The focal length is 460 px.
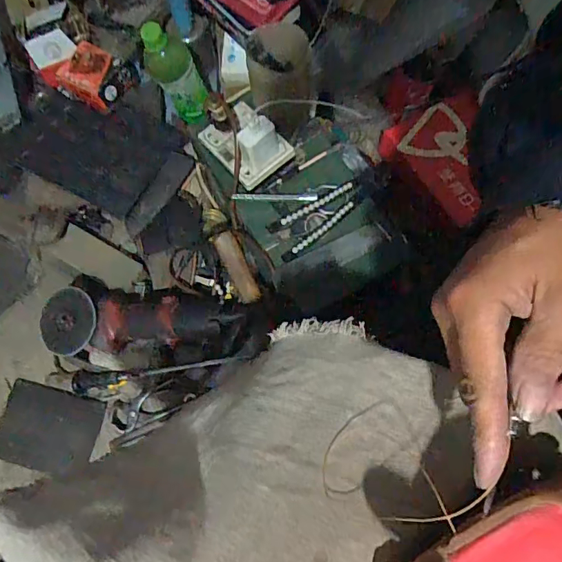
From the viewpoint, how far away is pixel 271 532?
0.25 metres

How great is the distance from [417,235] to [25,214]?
1.903 feet

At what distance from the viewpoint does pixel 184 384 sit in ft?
2.16

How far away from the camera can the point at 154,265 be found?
27.24 inches

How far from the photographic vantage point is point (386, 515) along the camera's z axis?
10.01 inches

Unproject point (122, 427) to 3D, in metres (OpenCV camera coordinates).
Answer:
(-0.223, 0.207, 0.654)

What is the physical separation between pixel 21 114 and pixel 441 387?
2.365ft

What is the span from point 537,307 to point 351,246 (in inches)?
14.16

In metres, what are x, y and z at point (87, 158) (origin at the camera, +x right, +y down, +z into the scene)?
(-0.297, -0.188, 0.712)

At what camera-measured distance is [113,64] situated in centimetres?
67.9

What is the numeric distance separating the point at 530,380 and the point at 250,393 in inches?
7.09

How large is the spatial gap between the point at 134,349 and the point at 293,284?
9.38 inches

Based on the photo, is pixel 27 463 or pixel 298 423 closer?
pixel 298 423

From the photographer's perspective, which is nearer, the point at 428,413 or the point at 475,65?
the point at 428,413

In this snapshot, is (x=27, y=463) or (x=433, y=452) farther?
(x=27, y=463)

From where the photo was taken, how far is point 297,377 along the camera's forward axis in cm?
33.2

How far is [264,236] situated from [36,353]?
387 millimetres

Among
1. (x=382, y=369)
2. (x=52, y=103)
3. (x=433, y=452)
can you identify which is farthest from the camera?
(x=52, y=103)

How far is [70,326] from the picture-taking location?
0.62 meters

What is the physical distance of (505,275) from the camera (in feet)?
0.74

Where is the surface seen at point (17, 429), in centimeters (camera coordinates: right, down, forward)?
(-36.9, 20.7, 64.9)

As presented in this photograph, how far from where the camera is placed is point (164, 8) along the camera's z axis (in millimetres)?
647

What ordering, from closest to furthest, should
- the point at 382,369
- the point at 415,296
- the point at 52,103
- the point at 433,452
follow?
1. the point at 433,452
2. the point at 382,369
3. the point at 415,296
4. the point at 52,103
